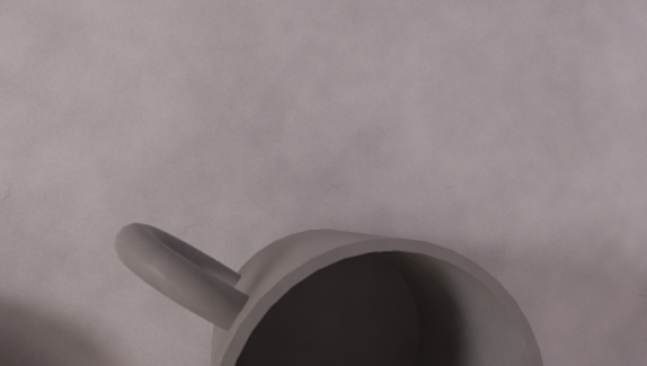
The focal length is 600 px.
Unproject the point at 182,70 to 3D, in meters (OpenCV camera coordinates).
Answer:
(-0.052, -0.042, 0.226)

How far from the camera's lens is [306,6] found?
23.6cm

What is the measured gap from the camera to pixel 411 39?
242mm

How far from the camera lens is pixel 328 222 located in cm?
23.3

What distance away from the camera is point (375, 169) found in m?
0.237

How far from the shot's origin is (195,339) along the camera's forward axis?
0.222 metres

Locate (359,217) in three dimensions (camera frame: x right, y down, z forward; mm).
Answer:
(14, 14, 235)

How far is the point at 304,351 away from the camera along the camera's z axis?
0.225 meters

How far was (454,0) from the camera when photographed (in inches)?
9.71

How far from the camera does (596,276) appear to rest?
0.251 metres

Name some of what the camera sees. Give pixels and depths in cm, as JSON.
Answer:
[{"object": "mug", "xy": [354, 339], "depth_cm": 22.8}]

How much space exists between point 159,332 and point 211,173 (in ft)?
0.195
